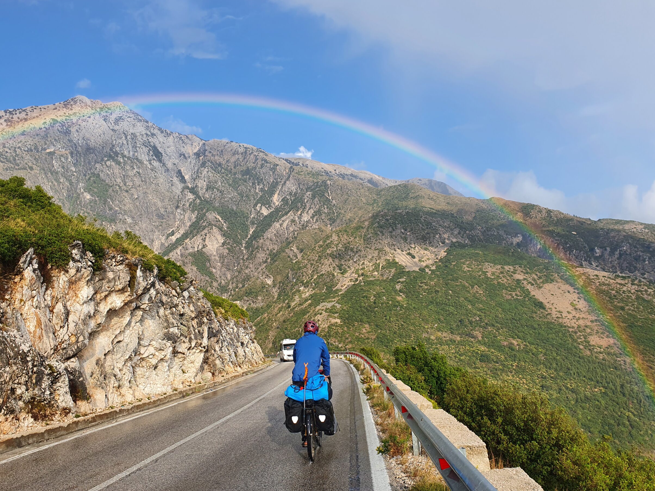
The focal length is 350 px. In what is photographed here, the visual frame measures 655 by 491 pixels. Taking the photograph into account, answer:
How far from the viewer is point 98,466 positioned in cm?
529

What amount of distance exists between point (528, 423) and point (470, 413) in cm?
269

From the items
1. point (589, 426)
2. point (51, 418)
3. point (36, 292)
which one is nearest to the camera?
point (51, 418)

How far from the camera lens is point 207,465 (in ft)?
17.4

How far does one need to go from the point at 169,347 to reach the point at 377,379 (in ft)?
32.4

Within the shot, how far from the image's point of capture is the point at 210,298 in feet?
114

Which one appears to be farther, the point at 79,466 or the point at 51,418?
the point at 51,418

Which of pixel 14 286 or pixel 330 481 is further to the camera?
pixel 14 286

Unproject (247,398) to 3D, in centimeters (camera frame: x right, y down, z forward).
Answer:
(-290, 556, 1255)

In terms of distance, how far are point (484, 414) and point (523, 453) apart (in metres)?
2.96

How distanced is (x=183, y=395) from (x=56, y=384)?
5.84m

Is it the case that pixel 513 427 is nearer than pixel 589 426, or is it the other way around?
pixel 513 427

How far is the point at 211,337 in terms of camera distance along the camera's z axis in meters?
23.9

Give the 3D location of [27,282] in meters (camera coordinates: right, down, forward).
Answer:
(-8.52, 1.06, 9.79)

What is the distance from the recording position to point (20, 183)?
1586 centimetres

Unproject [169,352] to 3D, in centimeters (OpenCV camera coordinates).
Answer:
(-751, 511, 1639)

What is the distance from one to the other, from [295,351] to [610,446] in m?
8.18

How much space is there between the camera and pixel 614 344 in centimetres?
7913

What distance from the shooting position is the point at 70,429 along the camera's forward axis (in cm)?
764

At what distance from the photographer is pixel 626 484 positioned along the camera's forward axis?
5.52 metres

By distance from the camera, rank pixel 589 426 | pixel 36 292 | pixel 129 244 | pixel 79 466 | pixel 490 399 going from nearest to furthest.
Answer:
pixel 79 466 < pixel 36 292 < pixel 490 399 < pixel 129 244 < pixel 589 426

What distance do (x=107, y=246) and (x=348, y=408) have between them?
11.5 m

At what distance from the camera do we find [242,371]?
25.7 m
